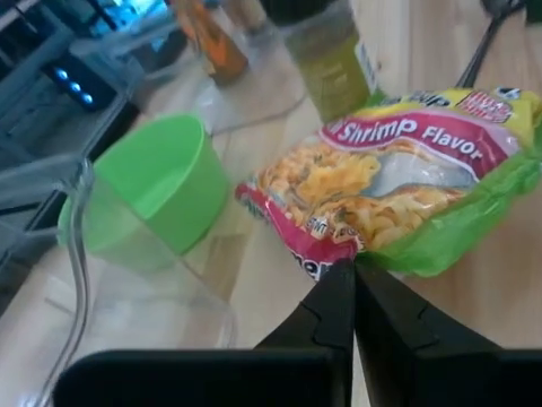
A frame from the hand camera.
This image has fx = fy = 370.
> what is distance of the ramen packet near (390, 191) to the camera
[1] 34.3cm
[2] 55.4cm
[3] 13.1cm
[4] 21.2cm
3
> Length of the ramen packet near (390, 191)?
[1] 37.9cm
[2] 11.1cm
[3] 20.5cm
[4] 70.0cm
2
